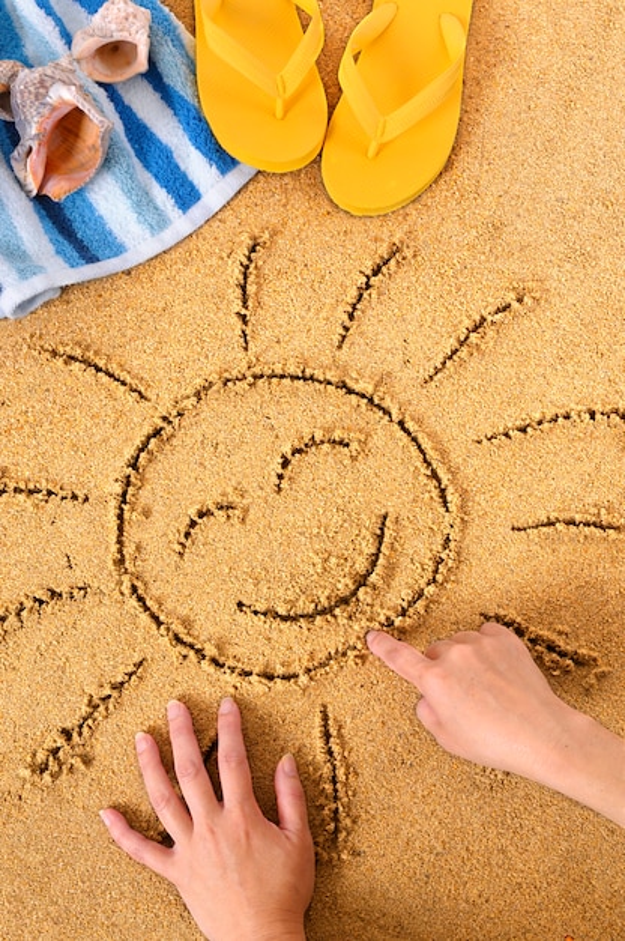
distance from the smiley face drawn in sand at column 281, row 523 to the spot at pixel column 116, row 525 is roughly 4.6 in
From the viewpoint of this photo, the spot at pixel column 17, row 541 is 38.0 in away.
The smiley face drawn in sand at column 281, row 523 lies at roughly 38.4 in from the camera.
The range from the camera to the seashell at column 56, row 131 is 38.1 in.
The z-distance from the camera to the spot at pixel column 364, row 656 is 37.9 in.
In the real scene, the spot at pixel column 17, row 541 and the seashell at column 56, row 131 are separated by 11.5 in, point to point.
